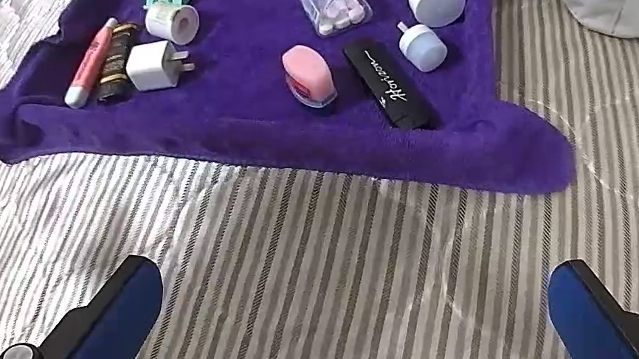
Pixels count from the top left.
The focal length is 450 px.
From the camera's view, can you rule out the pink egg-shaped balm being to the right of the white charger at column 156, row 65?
no
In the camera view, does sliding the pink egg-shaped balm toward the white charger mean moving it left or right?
left
